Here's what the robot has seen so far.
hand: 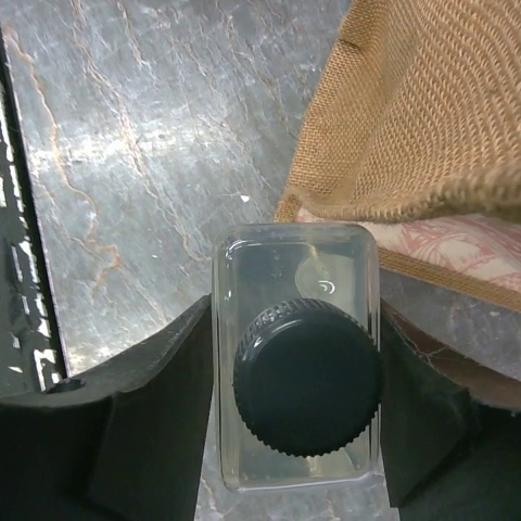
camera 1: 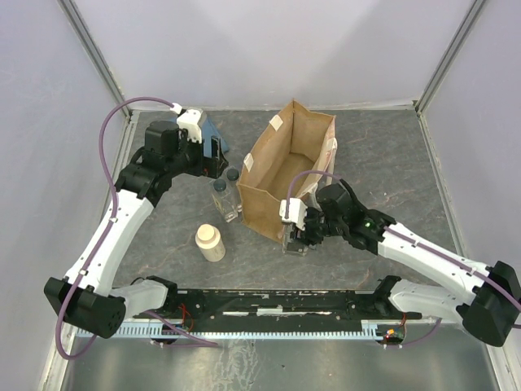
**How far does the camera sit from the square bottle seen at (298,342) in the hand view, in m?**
Approximately 0.105 m

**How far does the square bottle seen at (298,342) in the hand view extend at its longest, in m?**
Approximately 0.079 m

